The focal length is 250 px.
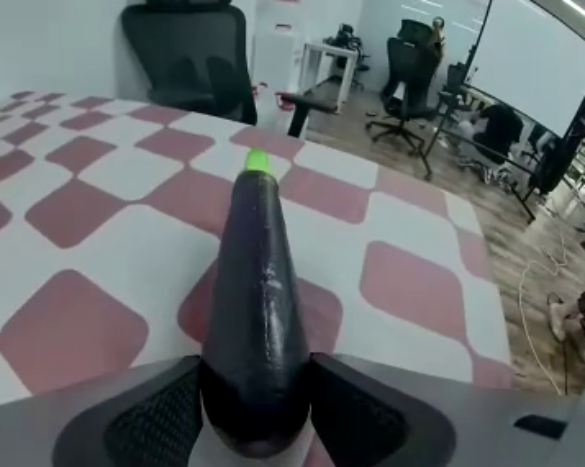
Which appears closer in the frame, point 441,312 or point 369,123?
point 441,312

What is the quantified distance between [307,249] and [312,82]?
11.734ft

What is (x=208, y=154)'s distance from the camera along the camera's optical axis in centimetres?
23.9

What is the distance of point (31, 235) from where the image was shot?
0.127m

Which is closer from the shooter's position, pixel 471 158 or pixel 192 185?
pixel 192 185

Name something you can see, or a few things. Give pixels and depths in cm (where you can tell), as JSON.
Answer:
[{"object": "eggplant", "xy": [259, 302], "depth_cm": 9.9}, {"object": "large white board", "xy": [544, 58]}]

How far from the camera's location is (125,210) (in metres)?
0.164

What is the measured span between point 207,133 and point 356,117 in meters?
3.007

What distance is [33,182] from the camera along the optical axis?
16.4cm

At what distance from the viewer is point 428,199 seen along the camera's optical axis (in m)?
0.257

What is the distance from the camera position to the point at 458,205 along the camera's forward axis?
264mm

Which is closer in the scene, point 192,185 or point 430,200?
point 192,185

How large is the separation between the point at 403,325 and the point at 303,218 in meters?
0.103

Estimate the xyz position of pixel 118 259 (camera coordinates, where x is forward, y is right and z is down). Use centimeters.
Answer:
(13.4, -11.0, 1.7)

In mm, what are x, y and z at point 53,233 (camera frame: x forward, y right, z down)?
(133, -176, 0)

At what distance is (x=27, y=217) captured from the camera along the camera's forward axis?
13.6 centimetres

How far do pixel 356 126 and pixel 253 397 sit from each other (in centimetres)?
288.6

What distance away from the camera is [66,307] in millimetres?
104
